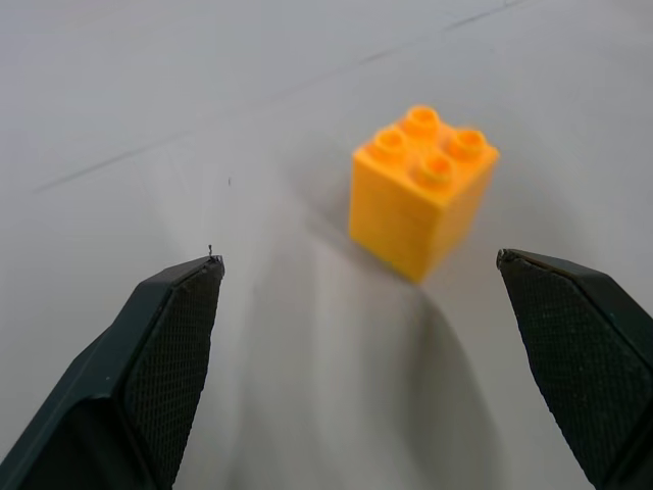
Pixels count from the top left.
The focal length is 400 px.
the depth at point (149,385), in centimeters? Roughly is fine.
Looks like 6 cm.

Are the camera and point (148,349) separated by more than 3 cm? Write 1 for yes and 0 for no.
1

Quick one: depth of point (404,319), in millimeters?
Close to 137 mm.

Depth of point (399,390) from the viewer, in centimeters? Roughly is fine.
Estimated at 12 cm.

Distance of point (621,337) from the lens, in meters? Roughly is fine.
About 0.06 m.

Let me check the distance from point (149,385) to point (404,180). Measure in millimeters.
I'd say 86 mm.

